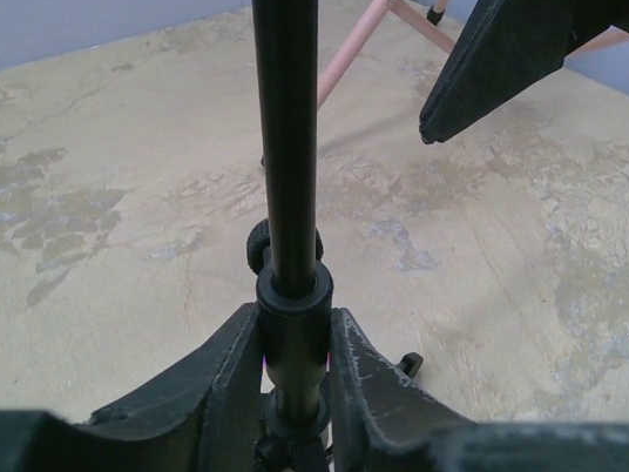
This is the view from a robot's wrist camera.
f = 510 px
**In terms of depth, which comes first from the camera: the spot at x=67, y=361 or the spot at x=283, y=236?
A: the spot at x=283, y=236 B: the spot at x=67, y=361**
A

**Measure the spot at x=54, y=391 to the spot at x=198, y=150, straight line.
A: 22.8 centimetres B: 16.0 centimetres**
A

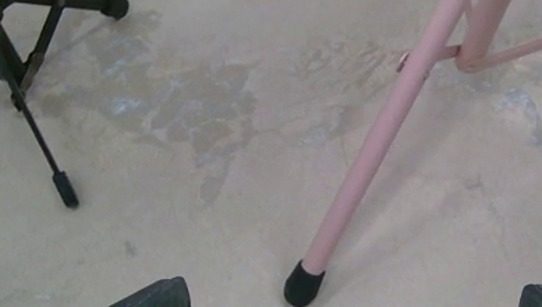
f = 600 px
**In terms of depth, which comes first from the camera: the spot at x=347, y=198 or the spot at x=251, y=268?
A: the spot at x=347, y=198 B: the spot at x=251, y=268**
A

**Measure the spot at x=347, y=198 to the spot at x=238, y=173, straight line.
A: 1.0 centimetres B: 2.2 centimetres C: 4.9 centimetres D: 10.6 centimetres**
D

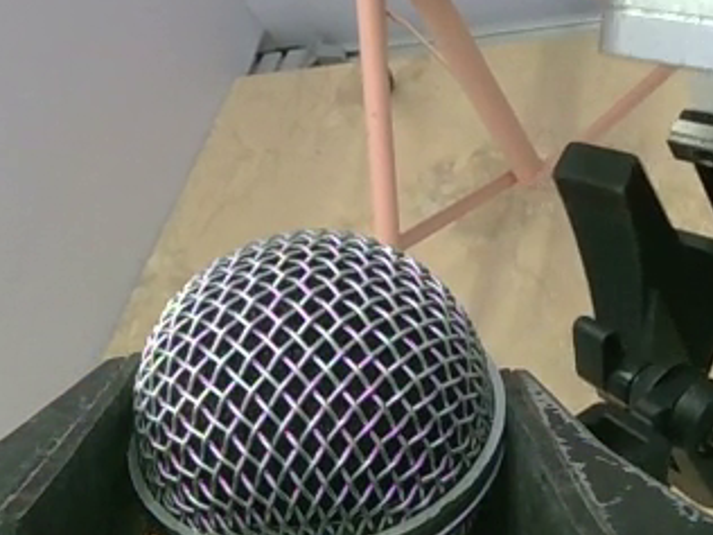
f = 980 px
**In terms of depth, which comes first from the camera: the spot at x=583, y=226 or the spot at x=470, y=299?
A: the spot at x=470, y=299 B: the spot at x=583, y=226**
B

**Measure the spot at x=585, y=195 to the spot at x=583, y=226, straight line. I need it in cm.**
1.1 centimetres

